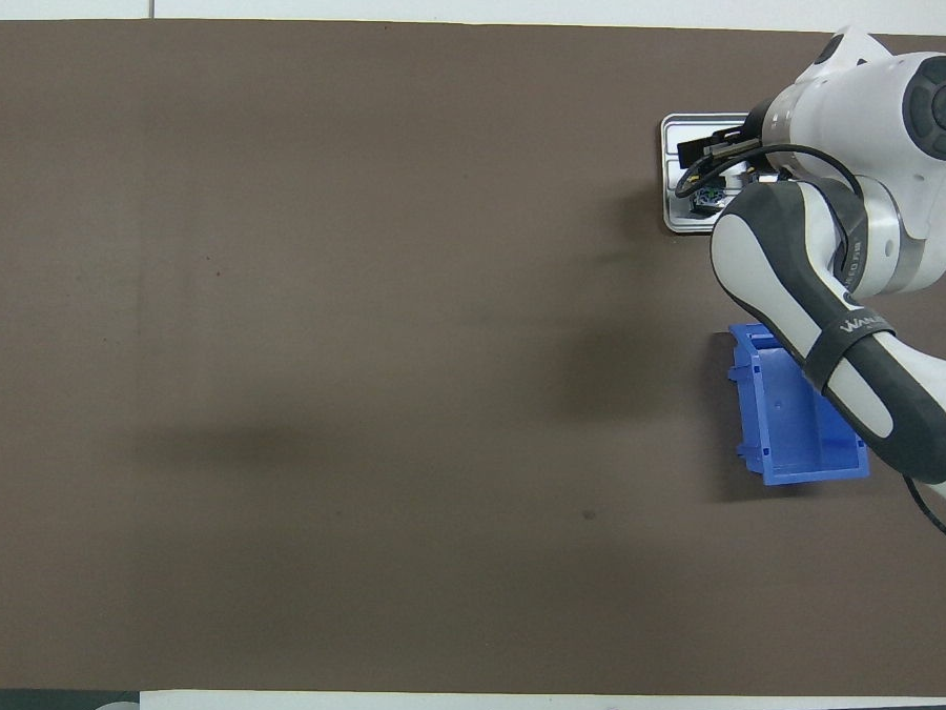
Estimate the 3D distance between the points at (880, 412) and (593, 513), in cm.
43.4
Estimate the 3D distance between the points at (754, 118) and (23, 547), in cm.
90.0
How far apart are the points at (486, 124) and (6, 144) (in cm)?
58.4
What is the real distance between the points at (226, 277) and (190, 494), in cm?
25.9
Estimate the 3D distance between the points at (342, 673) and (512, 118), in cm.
68.3
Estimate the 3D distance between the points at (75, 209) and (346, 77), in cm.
36.3
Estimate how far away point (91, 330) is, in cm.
84.7
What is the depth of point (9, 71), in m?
0.88
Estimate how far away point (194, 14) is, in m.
0.88
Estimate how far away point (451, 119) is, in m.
0.88
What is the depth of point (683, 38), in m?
0.89
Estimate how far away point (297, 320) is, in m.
0.85
